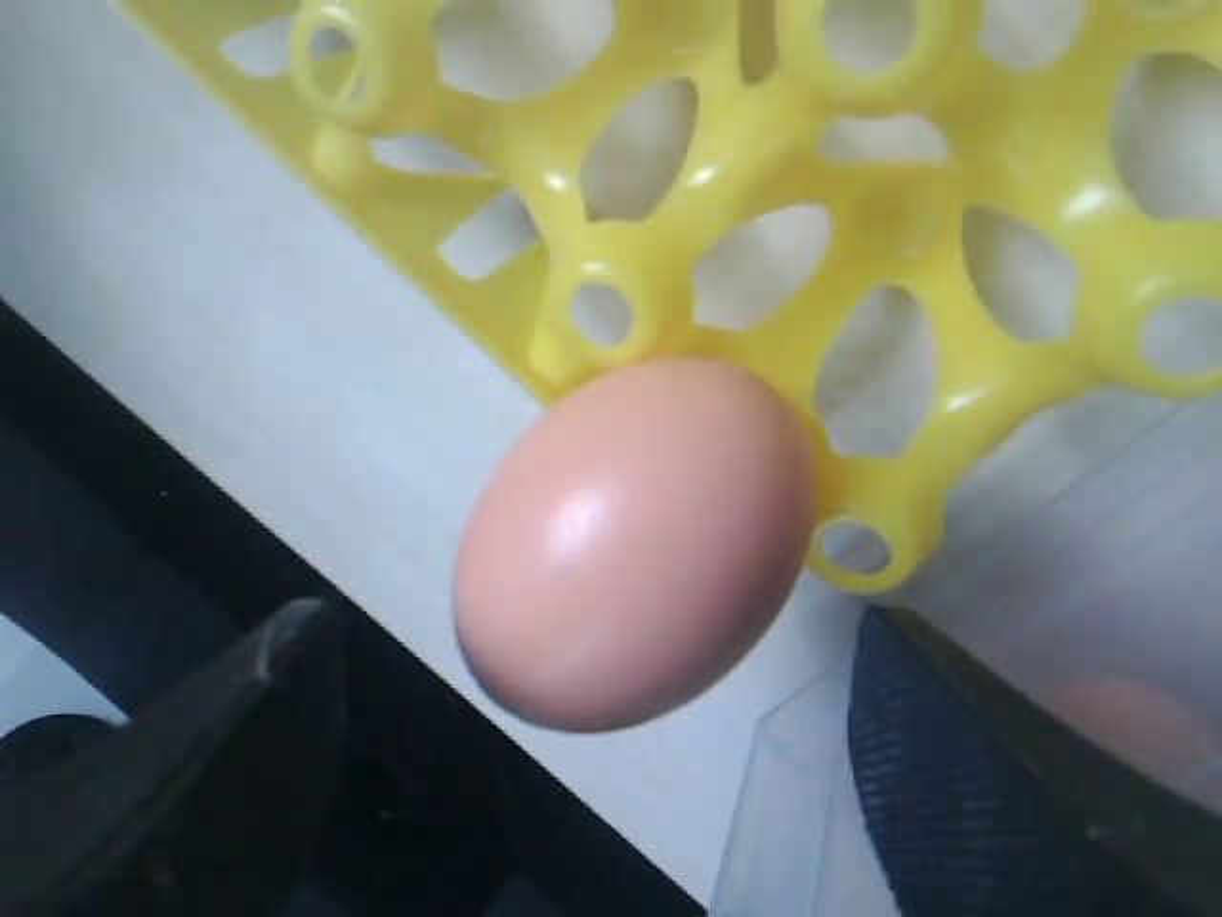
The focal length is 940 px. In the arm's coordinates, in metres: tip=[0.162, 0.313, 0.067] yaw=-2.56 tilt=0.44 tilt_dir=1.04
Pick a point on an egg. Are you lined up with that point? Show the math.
Egg: at (638, 533)
Spot straight below the gripper: (752, 409)
Offset right in the picture ≈ 0.005 m, ignoring height (the point only appears left of the landing spot because of the viewpoint)
Offset up in the picture ≈ 0.026 m, ignoring height (the point only appears below the landing spot because of the viewpoint)
Picture right, in the arm's axes = (cos(yaw), sin(yaw)) = (cos(-2.56), sin(-2.56)) = (-0.836, -0.549)
Picture up, in the arm's axes = (-sin(yaw), cos(yaw)) = (0.549, -0.836)
Move = offset right * picture right + offset up * picture up = 0.005 * (-0.836, -0.549) + 0.026 * (0.549, -0.836) = (0.010, -0.024) m
Goal = tip + move = (0.162, 0.313) + (0.010, -0.024) = (0.172, 0.289) m
Length of the move = sqrt(0.010^2 + (-0.024)^2) = 0.026 m
Lined up (within 0.02 m)? 0.026 >= 0.02, so no
